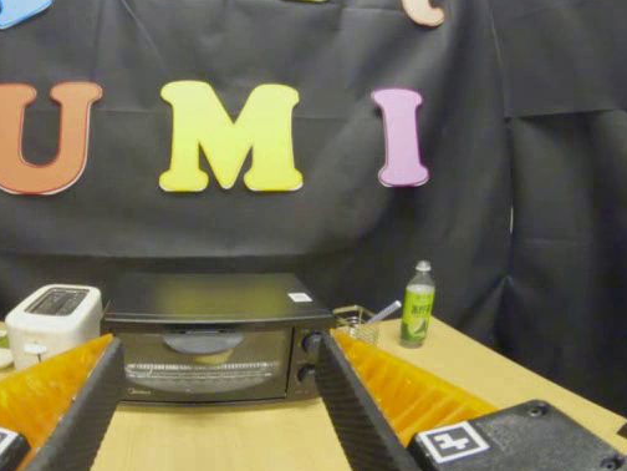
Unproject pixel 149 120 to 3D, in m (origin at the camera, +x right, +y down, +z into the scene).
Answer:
(-0.380, -0.309, 0.850)

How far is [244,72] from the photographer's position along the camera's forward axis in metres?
0.93

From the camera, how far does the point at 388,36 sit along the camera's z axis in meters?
1.05

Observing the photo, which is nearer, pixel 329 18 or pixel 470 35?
pixel 329 18

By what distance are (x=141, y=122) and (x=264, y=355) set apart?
0.67 meters

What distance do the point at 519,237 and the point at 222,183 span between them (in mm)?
963

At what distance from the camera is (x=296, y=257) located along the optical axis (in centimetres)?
100.3

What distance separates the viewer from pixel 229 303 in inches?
23.30

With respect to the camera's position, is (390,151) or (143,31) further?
(390,151)

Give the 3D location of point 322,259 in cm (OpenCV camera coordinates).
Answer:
(2.6, 7.2, 103.3)

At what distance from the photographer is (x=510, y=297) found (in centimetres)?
122.6

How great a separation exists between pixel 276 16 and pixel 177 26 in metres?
0.28

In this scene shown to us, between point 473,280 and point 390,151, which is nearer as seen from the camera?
point 390,151

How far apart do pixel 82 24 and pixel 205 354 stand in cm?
92.0

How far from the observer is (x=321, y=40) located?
1.00 m

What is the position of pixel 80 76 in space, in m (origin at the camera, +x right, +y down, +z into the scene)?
(-0.544, -0.428, 0.761)

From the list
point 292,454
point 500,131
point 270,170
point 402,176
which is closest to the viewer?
point 292,454

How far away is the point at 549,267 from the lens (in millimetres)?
1092

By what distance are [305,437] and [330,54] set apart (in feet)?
3.39

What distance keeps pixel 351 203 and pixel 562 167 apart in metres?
0.69

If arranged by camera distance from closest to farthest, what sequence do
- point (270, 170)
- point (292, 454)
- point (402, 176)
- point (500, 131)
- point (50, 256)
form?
1. point (292, 454)
2. point (50, 256)
3. point (270, 170)
4. point (402, 176)
5. point (500, 131)

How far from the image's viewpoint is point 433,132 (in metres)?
1.12

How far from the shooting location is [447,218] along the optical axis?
3.819ft
